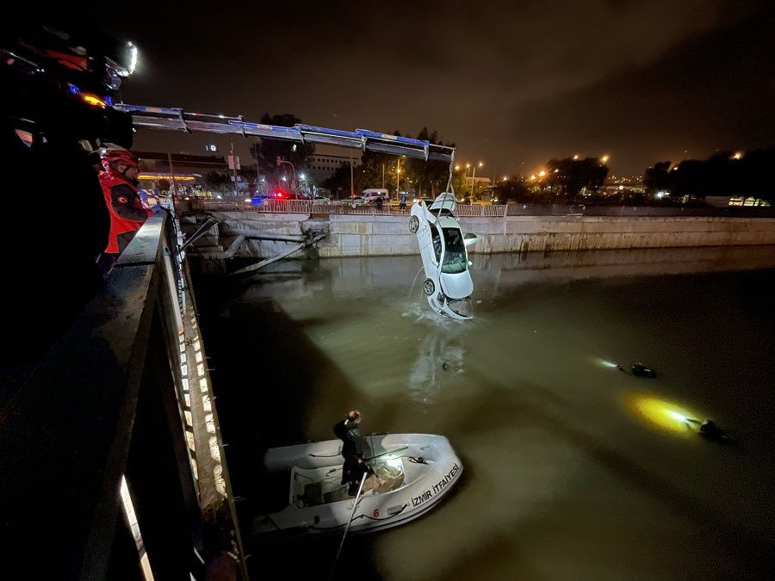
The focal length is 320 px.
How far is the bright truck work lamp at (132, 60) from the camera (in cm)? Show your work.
Edge pixels: (134, 44), (131, 74)
Real size ≈ 28.5 cm
Size in pixels = √((134 - 131)² + (74 - 44)²) = 30 px
Distance = focal length × real size / size in pixels = 320 × 28.5 / 30 = 304.0 cm
